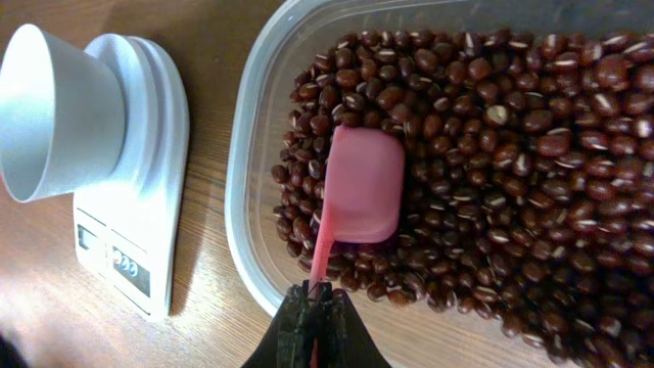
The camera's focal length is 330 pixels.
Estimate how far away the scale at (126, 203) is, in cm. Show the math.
Actual size ≈ 21.8 cm
Opposite edges: (121, 296), (140, 38)
Size in the image = √((140 - 121)² + (296 - 38)²) = 259 px
Depth = focal length × actual size / size in the image = 330 × 21.8 / 259 = 27.8 cm
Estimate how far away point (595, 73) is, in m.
0.090
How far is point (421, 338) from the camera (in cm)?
16.0
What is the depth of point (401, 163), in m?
0.109
